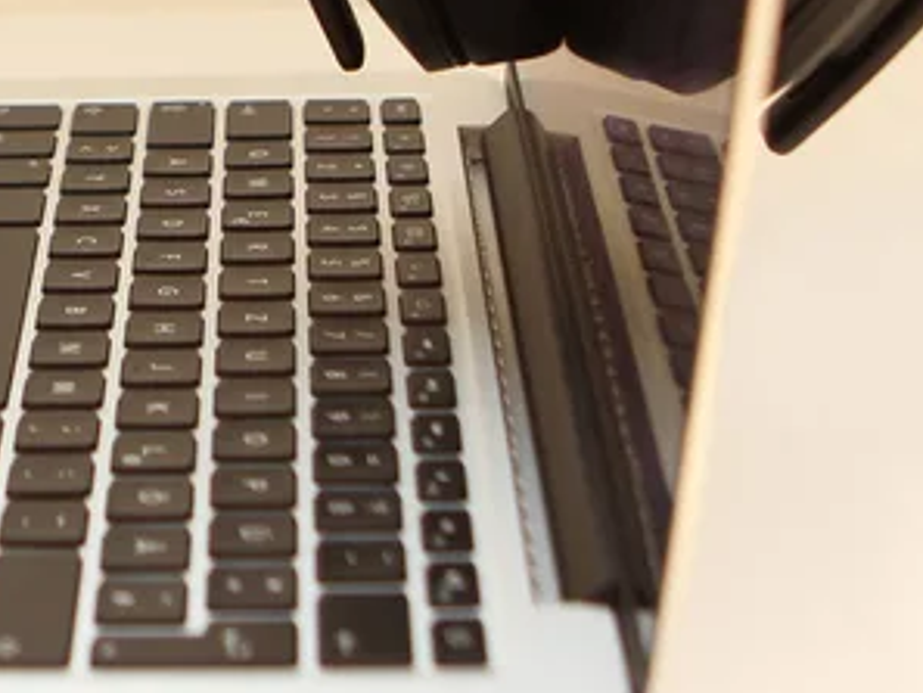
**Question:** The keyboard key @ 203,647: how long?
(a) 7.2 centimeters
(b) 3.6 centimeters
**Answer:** (b) 3.6 centimeters

